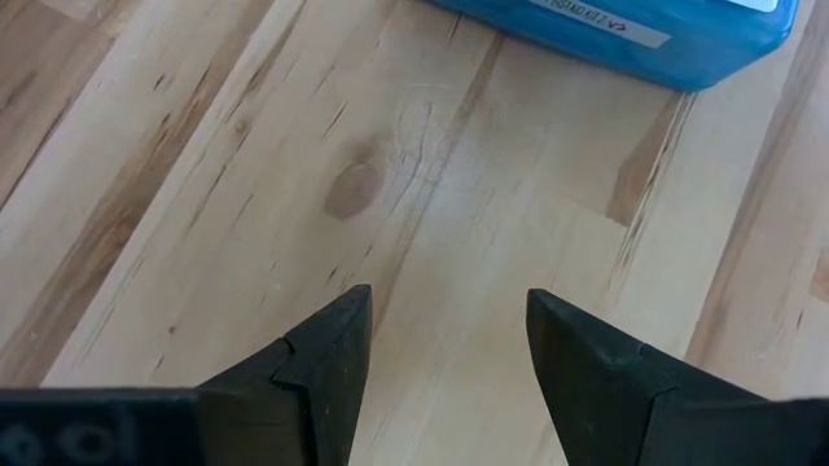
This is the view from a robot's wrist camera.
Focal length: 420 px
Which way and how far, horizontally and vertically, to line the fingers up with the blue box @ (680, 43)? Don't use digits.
Four inches to the right, three inches up
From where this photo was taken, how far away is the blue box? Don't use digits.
Six inches
